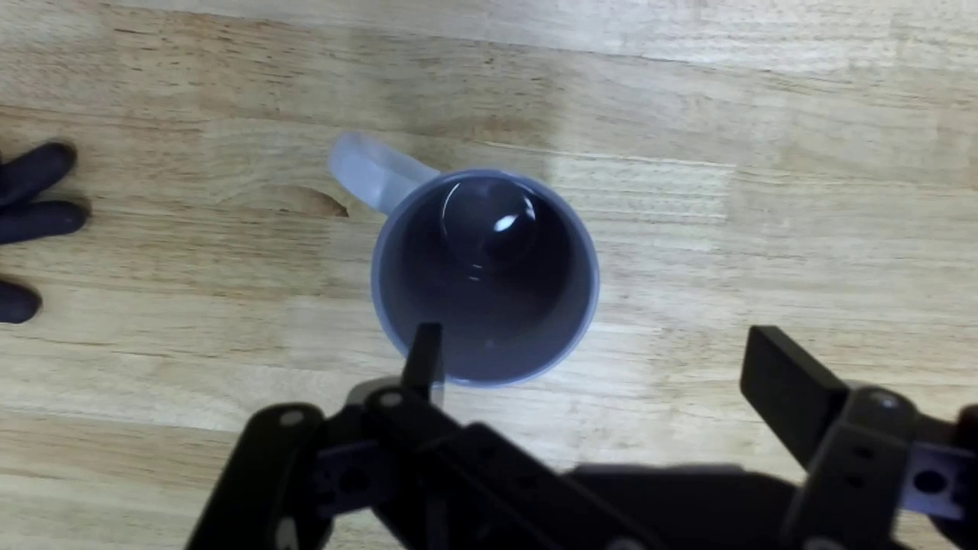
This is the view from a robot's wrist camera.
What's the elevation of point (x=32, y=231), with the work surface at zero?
It's 15 mm up.

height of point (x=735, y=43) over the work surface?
It's 0 mm up.

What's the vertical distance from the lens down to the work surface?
The camera is at 324 mm.

